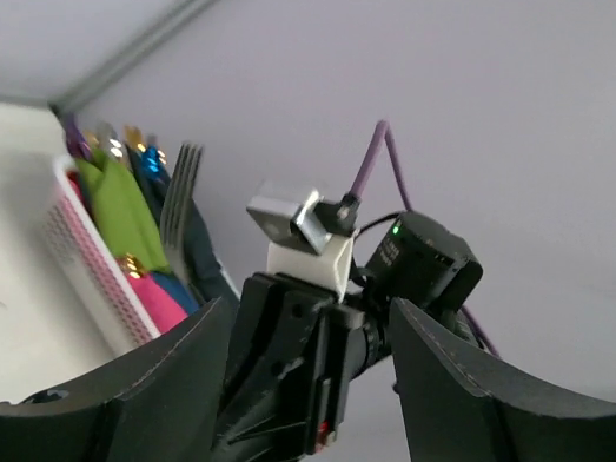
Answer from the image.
### Identify whichever of the spot at x=230, y=46 and the spot at x=78, y=281 lies farther from the camera. Answer in a sentence.
It's the spot at x=230, y=46.

### Identify whichever of the spot at x=101, y=111 and the spot at x=443, y=391 lies farther from the camera. Answer in a sentence.
It's the spot at x=101, y=111.

### Tell me the distance from the viewpoint to the spot at x=256, y=110. Answer in a sentence.
The depth is 31.6 inches.

### Check whether the distance from the camera to the spot at x=253, y=269 exceeds 70 inches.
no

### How far away from the viewer does the spot at x=15, y=60 sit? Tell me briefly.
Maybe 27.2 inches.

